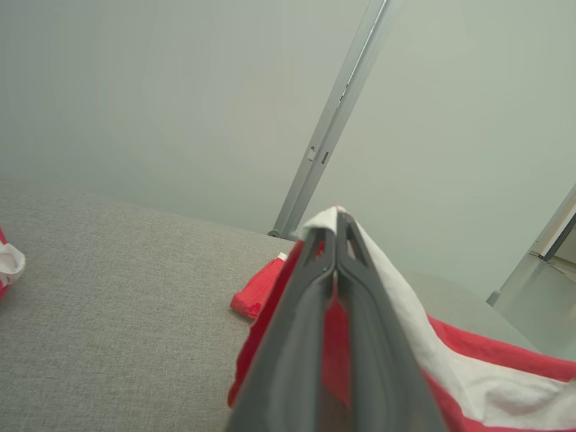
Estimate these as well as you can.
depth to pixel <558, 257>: 2798 mm
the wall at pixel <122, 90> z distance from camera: 594 mm
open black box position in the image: not in view
